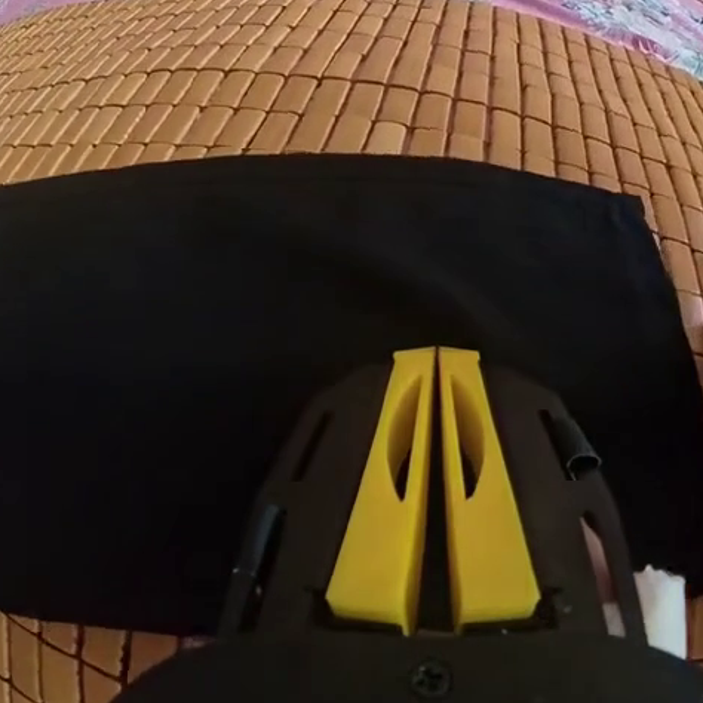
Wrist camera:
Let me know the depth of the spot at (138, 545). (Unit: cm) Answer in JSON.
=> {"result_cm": 14.9}
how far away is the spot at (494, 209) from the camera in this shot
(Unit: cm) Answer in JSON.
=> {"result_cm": 20.5}
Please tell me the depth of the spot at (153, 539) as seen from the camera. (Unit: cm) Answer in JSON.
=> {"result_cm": 15.0}
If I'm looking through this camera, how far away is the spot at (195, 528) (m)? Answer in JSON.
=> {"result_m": 0.151}
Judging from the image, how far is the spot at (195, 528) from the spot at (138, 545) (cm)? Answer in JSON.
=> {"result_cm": 2.7}
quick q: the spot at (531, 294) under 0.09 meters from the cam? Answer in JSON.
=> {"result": false}
